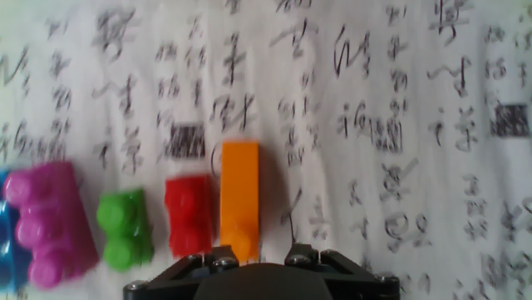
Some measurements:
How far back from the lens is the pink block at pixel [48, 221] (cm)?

28.7 centimeters

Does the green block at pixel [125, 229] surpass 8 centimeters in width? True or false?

False

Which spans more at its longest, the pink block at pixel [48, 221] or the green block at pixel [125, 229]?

The pink block

